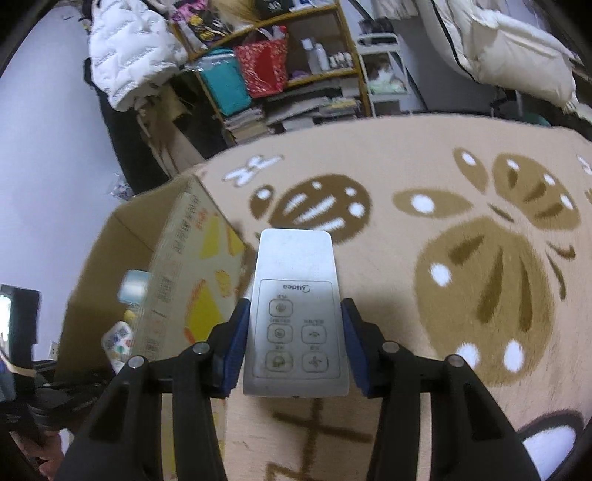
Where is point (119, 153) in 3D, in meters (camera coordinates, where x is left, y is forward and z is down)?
(0.831, 0.771, -0.432)

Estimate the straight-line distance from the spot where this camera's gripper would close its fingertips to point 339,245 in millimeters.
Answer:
109

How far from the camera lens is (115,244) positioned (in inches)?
8.30

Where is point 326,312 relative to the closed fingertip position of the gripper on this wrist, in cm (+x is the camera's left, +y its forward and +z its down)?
(-1.5, -1.7, -0.2)

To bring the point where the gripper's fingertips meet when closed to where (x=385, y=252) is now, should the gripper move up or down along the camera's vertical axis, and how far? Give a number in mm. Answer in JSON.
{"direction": "up", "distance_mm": 30}

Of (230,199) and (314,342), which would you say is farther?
(230,199)

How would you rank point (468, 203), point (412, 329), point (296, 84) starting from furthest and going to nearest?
point (296, 84)
point (468, 203)
point (412, 329)

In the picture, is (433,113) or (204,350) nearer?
(204,350)

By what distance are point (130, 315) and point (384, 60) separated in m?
1.30

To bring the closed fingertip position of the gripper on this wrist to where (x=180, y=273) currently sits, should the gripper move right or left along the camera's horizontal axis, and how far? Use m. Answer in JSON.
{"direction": "left", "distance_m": 0.081}

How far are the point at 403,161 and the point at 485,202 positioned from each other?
0.12 meters

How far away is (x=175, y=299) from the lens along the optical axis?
0.13 m

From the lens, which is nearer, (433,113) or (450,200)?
(450,200)

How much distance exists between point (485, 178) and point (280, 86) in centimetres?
87.1

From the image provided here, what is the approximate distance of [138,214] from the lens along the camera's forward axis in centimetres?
21.8

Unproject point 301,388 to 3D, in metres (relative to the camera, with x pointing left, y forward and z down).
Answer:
(-0.002, 0.090, 0.065)

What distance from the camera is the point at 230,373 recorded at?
72mm

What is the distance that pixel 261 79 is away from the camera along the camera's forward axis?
0.75 metres

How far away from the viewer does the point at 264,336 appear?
102 mm

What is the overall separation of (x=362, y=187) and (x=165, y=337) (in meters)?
0.25

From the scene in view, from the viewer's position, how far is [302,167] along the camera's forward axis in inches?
12.66

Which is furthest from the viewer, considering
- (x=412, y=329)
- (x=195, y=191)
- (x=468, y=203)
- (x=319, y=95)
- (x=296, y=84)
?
(x=319, y=95)

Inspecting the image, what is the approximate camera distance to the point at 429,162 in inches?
9.93

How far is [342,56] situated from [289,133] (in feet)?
2.38

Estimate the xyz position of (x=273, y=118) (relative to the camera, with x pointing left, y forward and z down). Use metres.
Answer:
(0.109, 0.964, -0.606)

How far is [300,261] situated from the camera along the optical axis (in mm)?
138

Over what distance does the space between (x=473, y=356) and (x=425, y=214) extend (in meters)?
0.15
